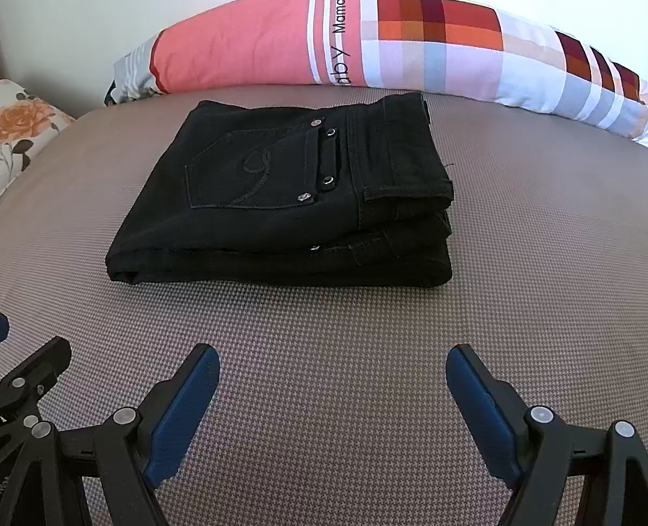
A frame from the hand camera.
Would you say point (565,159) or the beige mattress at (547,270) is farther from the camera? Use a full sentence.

Of point (565,159) and the beige mattress at (547,270), the one with the larger depth is point (565,159).

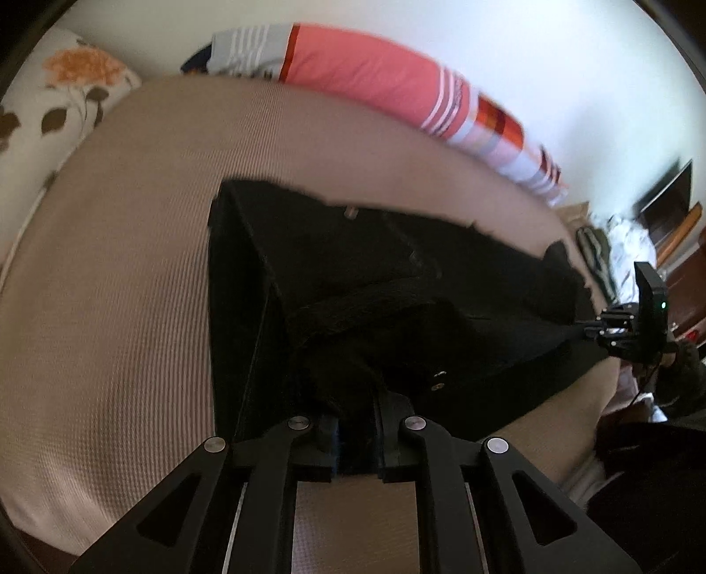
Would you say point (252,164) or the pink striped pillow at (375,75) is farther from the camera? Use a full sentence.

Of point (252,164) and the pink striped pillow at (375,75), the one with the larger depth is the pink striped pillow at (375,75).

